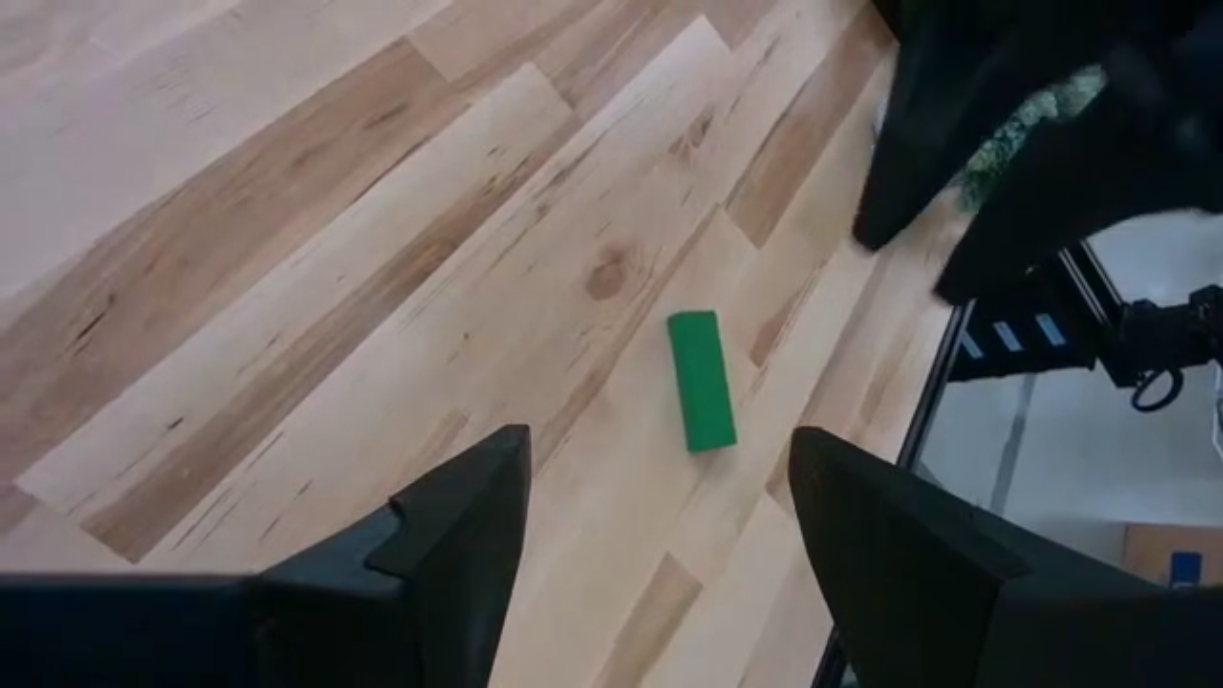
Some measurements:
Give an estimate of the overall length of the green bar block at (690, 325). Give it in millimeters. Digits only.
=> 76
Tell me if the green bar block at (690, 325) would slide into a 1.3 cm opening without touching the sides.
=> No.
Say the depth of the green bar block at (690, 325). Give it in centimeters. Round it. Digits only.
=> 34
